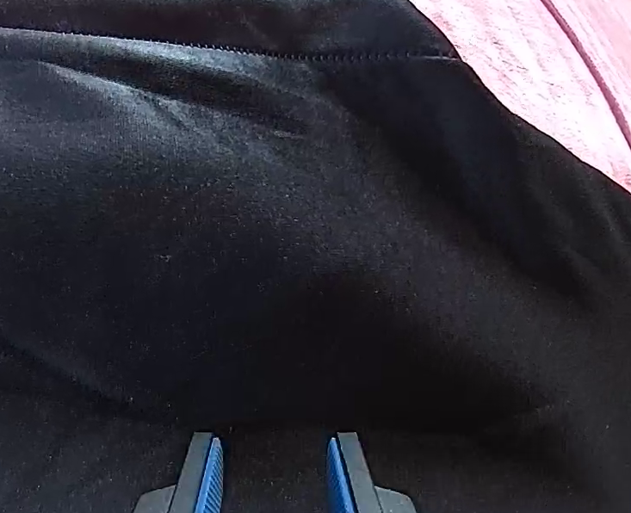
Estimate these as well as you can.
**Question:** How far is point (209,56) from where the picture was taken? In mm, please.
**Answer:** Approx. 163 mm.

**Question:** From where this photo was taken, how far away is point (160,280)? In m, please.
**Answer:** Approx. 0.131 m.

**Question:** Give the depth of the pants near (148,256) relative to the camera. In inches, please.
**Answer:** Approx. 5.1 in.

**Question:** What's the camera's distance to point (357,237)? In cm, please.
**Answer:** Approx. 15.7 cm.

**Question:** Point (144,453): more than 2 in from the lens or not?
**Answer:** Yep.

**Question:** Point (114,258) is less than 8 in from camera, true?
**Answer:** Yep.

